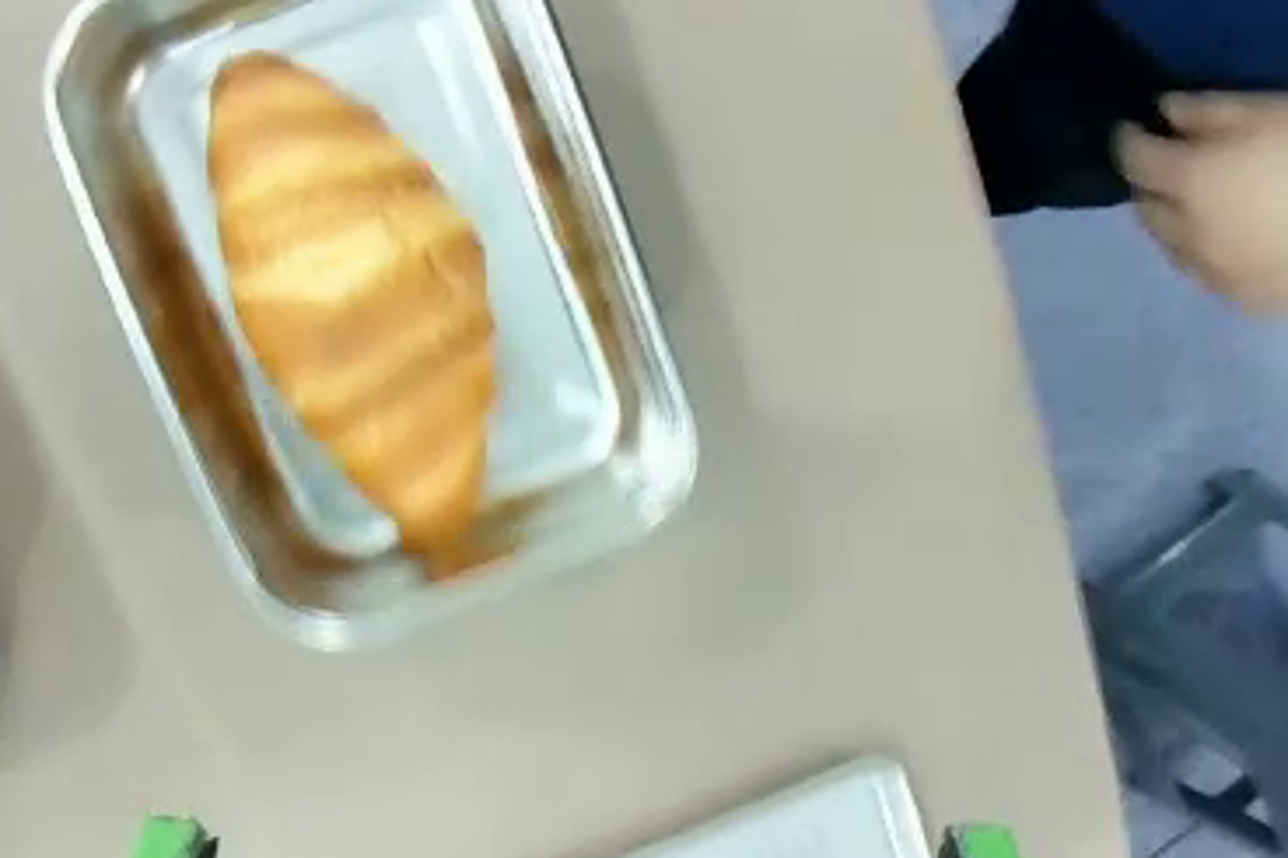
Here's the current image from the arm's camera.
Check whether the bread located at 355,260 measures more than 100 mm from side to side. (Y/N)
Answer:
N.
Looking at this picture, how long is the bread located at 355,260? Tell me briefly.
Answer:
125 mm end to end.
Estimate how far from the lens the bread located at 355,260 is. Tell me briefly.
Answer:
Somewhere near 319 mm.
